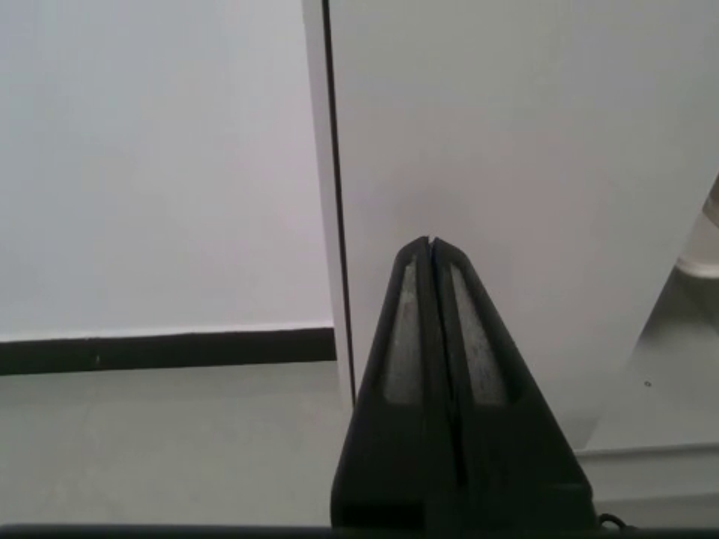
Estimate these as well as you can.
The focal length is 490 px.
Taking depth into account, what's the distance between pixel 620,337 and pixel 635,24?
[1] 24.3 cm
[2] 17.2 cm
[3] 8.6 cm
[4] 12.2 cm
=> 1
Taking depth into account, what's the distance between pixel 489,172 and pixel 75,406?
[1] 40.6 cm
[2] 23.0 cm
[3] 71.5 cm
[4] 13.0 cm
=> 3
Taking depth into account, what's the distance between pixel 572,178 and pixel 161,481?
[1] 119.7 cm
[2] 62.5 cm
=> 2
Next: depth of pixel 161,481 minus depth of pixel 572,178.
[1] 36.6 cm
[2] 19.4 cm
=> 1
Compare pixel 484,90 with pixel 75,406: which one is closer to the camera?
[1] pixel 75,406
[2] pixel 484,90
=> 2
